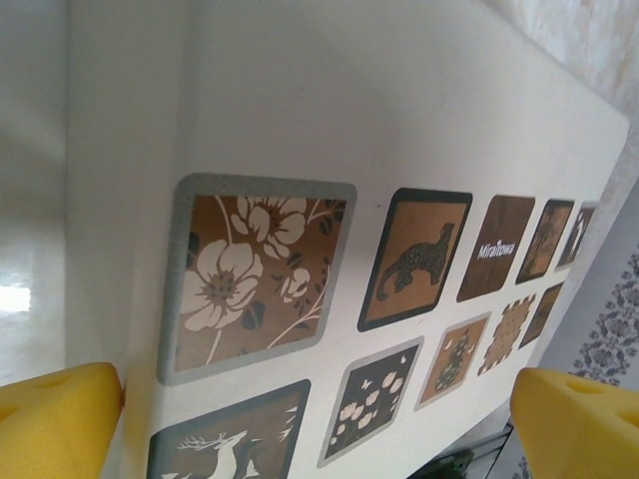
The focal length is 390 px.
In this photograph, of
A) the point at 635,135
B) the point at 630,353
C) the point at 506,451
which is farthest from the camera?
the point at 506,451

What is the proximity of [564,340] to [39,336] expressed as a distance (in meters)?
0.821

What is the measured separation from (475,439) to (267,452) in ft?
1.983

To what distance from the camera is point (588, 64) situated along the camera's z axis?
353 millimetres

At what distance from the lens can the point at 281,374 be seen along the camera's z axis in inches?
3.95

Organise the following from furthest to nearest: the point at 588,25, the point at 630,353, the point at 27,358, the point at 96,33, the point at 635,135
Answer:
the point at 630,353 → the point at 635,135 → the point at 588,25 → the point at 27,358 → the point at 96,33

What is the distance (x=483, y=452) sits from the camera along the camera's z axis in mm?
658

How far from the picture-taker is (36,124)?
111 mm

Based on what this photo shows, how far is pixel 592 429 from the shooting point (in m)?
0.068

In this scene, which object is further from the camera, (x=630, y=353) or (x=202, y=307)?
(x=630, y=353)

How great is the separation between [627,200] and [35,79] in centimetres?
88.9

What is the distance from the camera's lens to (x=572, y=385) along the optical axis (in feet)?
0.263

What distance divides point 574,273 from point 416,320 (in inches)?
23.81

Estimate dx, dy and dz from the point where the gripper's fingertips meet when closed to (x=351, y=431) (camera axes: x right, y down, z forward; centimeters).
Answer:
(1.2, 2.9, 3.7)

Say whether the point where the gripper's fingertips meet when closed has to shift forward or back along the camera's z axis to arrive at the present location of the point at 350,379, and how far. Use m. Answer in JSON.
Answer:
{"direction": "forward", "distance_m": 0.028}

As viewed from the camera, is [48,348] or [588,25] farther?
[588,25]

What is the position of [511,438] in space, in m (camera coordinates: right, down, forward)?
(0.374, 0.369, 0.731)

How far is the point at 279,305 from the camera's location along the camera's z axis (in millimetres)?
95

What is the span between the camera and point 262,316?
0.092 meters

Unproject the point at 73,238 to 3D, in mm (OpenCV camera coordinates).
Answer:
(-74, -1, 121)

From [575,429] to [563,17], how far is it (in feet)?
1.077

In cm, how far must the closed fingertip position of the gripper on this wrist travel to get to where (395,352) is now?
5.1

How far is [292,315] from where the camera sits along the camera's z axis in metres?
0.099

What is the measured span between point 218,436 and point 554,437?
72 millimetres

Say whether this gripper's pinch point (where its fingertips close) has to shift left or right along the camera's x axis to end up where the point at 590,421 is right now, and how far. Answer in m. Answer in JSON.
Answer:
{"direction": "right", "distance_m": 0.048}

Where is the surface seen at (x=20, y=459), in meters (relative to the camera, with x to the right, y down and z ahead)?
(-0.048, 0.036, 0.064)

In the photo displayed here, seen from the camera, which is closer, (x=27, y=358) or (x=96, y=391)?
(x=96, y=391)
